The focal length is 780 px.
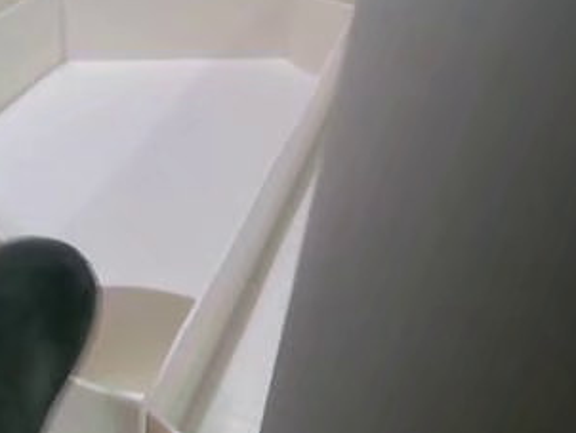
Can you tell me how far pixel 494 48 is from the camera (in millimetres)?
48

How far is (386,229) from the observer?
0.184ft

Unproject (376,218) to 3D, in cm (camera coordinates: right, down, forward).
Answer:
(0.6, 0.0, 5.7)

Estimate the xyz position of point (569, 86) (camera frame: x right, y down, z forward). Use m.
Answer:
(0.017, -0.008, 0.047)

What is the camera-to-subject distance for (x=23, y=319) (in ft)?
0.250

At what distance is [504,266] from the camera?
57 millimetres

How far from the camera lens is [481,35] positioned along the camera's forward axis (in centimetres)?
4.8

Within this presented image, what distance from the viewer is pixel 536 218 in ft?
0.179

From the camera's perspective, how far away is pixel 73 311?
0.283 ft

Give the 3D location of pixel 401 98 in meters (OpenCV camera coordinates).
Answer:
(0.008, -0.008, 0.053)

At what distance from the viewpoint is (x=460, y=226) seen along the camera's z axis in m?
0.053

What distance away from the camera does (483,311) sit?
0.059 m
